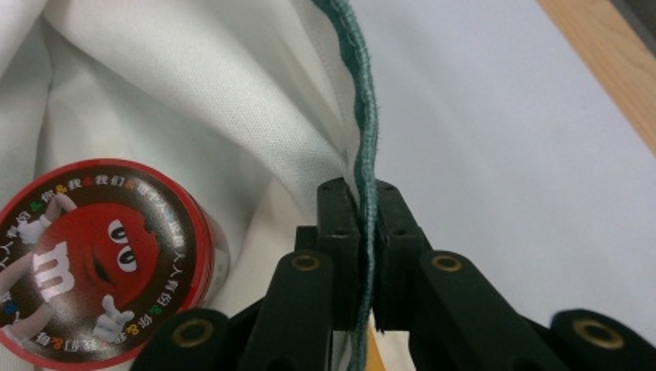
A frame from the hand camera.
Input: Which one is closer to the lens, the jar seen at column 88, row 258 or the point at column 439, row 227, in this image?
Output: jar seen at column 88, row 258
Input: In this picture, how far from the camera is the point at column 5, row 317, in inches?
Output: 3.7
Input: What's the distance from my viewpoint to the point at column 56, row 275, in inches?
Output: 3.8
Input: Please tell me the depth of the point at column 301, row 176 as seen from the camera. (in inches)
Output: 4.8
